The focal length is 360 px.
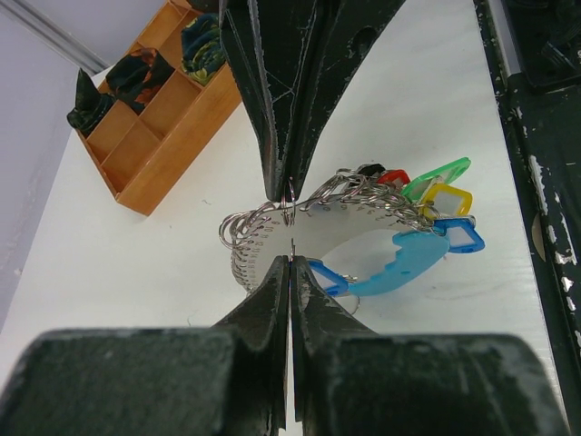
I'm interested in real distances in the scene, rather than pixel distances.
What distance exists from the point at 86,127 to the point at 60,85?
0.270 m

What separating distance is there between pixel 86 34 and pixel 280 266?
821 millimetres

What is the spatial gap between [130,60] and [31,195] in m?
0.332

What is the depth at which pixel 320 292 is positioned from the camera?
0.102 meters

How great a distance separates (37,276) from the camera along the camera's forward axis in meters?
0.542

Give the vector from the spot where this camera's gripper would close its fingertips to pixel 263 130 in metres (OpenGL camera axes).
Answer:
(-0.011, 0.056, -0.002)

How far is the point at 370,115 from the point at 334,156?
2.09 inches

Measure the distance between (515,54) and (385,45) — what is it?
0.126 meters

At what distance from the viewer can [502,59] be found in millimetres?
301

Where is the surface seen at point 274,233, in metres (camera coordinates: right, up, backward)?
(-0.010, -0.008, -0.166)

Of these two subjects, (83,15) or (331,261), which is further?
(83,15)

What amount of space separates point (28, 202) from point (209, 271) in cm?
45.9

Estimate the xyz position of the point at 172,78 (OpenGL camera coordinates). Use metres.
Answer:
(-0.164, 0.183, -0.465)

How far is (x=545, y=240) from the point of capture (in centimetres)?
23.9

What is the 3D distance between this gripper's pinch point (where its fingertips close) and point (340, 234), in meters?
0.029

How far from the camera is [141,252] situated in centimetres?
44.1

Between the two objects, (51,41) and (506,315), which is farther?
(51,41)

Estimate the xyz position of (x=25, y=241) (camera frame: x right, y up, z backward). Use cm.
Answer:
(-45.9, -4.0, -59.5)

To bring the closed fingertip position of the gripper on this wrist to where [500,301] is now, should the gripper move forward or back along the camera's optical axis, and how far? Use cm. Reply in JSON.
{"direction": "forward", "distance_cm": 8.7}

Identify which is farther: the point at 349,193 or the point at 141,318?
the point at 141,318

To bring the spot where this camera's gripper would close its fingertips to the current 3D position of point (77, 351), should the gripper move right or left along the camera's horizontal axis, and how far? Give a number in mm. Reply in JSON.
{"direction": "left", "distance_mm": 18}

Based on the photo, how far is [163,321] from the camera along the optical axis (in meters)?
0.380

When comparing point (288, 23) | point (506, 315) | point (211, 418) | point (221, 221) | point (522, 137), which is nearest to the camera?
point (211, 418)

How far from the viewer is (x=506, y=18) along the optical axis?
0.310m

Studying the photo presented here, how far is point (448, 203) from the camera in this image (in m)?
0.181

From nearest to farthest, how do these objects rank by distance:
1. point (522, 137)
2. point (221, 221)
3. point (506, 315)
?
1. point (506, 315)
2. point (522, 137)
3. point (221, 221)

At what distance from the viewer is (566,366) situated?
0.208 metres
